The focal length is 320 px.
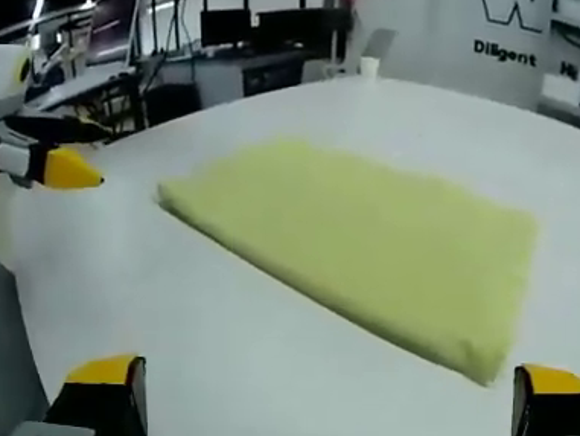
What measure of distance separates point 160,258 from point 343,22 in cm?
265.4

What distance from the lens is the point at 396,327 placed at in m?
0.19

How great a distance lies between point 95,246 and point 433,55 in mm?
2771

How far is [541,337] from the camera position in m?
0.17

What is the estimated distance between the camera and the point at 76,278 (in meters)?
0.25

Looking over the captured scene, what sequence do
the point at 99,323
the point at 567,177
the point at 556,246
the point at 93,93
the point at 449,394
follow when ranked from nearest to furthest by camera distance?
the point at 449,394 → the point at 99,323 → the point at 556,246 → the point at 567,177 → the point at 93,93

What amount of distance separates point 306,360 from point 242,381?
0.04 meters

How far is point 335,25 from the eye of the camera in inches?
90.93

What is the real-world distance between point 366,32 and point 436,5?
25.95 inches

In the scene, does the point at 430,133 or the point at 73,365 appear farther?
the point at 430,133

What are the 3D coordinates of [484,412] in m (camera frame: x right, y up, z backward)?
(0.107, -0.112, -0.134)

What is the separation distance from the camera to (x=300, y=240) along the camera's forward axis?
0.894 ft

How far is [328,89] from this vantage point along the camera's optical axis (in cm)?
86.4

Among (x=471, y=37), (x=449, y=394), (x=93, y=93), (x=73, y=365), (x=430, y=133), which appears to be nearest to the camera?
(x=449, y=394)

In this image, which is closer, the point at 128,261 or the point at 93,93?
the point at 128,261

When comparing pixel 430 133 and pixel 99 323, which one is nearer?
pixel 99 323

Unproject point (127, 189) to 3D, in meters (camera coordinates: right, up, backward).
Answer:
(-0.219, 0.037, -0.392)

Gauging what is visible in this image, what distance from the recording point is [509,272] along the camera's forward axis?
21.3cm

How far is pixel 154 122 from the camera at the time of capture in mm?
2594

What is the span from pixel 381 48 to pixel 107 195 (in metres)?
2.31

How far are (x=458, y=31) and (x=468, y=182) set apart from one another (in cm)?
248.3

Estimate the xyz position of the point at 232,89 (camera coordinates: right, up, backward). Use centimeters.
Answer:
(-44.1, 94.1, -222.0)

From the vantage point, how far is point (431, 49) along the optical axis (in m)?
2.21
